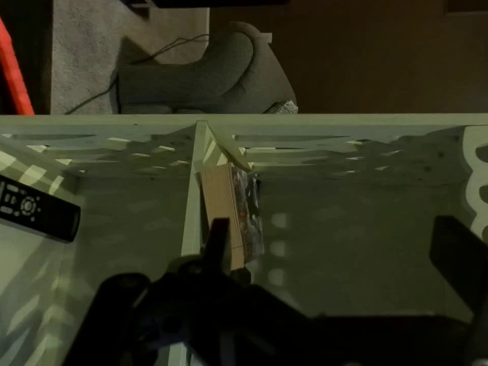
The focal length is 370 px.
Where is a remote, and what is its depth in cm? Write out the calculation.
Location: (9, 202)
Edges: (3, 219), (16, 181)
Apparent span = √((16 − 3)² + (219 − 181)²) = 40 px
Physical span ≈ 5.2 cm
Distance = focal length × physical span ÷ apparent span = 370 × 5.2 ÷ 40 = 48.1 cm
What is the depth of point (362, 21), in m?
2.516
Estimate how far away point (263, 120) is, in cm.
38.6
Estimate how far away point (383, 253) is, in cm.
55.0
